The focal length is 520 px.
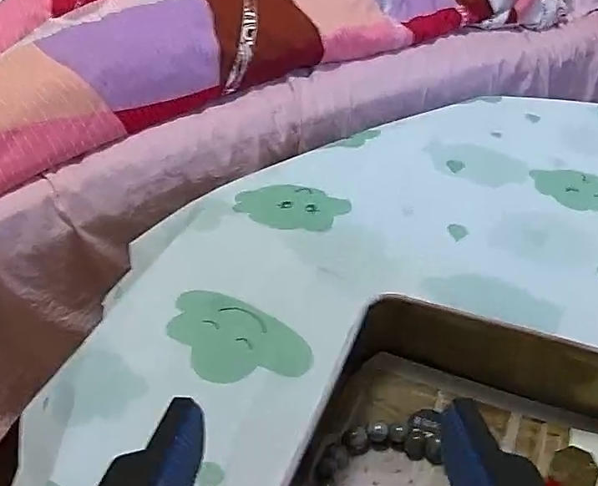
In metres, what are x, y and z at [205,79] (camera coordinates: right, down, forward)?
(-0.133, -0.233, 0.701)

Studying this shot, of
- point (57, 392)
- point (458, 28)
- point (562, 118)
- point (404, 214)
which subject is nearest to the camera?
point (57, 392)

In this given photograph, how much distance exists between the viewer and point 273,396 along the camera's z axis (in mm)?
201

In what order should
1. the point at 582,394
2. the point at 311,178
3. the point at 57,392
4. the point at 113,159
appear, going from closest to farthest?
the point at 582,394, the point at 57,392, the point at 311,178, the point at 113,159

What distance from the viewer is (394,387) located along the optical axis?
20.1 cm

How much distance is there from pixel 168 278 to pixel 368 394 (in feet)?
0.376

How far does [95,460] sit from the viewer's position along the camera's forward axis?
0.582 ft

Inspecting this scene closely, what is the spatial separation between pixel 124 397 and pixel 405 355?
119mm

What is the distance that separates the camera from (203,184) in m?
0.688

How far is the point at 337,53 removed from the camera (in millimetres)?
803

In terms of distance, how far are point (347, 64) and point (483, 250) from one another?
625 mm

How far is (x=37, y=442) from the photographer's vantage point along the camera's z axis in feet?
0.728

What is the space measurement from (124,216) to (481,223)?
0.489 m

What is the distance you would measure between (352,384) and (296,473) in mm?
68

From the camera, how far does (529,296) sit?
24.1 centimetres

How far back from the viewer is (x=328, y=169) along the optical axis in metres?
0.320

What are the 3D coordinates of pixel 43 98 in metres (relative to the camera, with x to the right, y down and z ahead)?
(-0.337, -0.194, 0.599)

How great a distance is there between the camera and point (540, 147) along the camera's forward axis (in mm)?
334

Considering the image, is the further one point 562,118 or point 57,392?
point 562,118

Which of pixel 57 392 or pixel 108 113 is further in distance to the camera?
pixel 108 113

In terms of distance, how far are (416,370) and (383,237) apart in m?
0.089

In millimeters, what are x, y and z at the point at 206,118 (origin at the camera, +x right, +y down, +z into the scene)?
(-129, -174, 698)

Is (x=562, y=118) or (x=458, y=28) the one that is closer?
(x=562, y=118)
